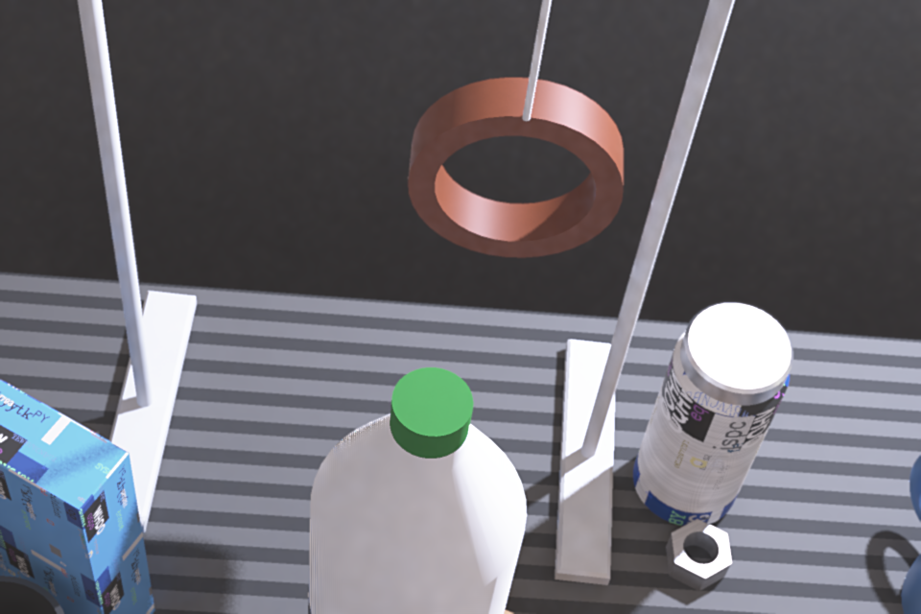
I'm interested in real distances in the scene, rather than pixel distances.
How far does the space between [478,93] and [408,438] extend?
0.202m

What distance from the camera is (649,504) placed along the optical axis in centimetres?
90.2

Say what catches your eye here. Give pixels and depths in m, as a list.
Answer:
- jar (712, 413): 0.807 m

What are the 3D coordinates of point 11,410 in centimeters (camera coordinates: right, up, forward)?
(-20.7, -4.8, 72.1)

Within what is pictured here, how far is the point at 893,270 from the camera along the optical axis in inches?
51.95

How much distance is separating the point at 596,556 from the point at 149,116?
528 millimetres

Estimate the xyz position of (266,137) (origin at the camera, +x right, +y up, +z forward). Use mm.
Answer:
(-150, 131, 1208)

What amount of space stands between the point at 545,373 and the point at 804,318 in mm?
487

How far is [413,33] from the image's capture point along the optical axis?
1.115 meters

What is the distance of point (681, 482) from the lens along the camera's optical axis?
0.866m

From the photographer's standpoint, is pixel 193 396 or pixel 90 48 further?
pixel 193 396

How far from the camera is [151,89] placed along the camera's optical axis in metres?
1.169

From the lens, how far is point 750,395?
0.794 metres

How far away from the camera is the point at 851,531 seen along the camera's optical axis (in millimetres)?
915

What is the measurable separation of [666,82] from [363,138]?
0.774ft

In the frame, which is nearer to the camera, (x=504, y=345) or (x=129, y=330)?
(x=129, y=330)

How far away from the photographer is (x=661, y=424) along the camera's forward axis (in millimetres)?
851

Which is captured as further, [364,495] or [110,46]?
[110,46]
